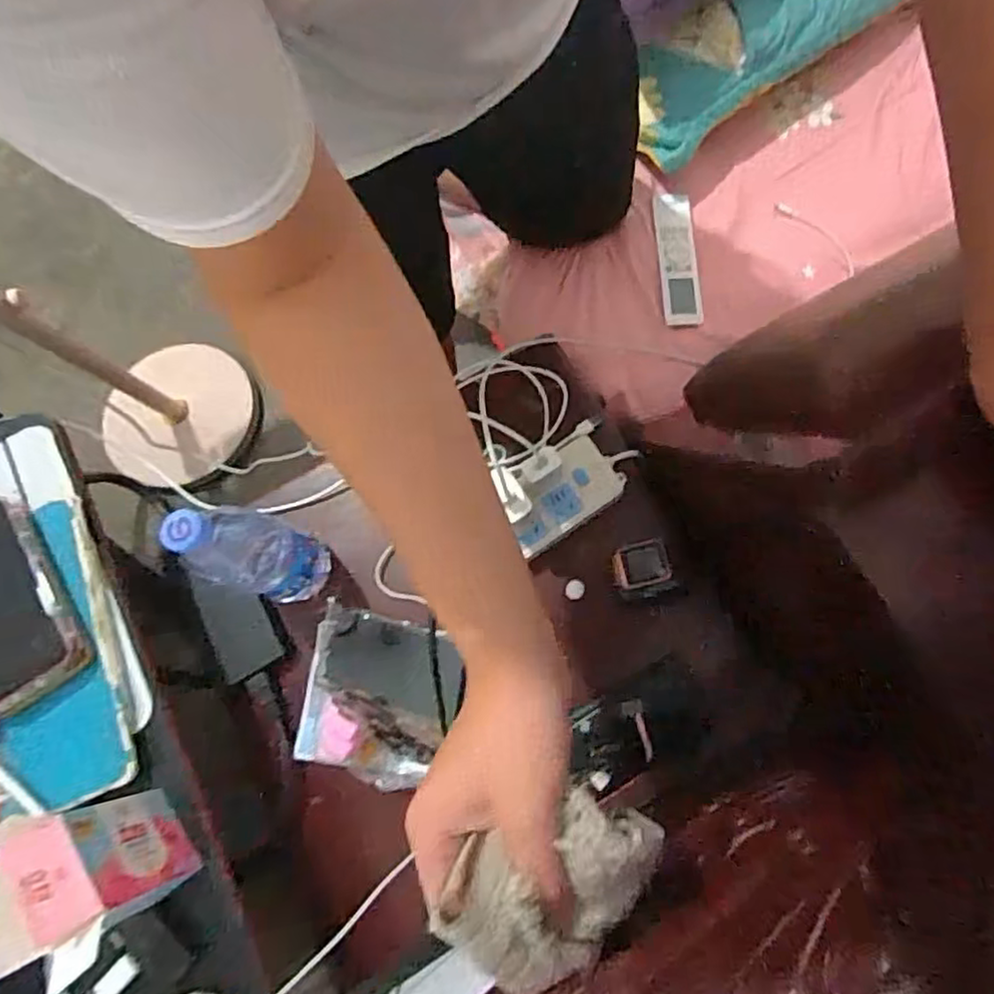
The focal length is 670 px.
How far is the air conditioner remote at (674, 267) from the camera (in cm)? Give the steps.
Edge pixels: (670, 192), (684, 328)
Real span ≈ 17.7 cm
Span in the image = √((684 − 670)² + (328 − 192)²) = 137 px
Distance from the camera = focal length × real span / span in the image = 670 × 17.7 / 137 = 86.6 cm
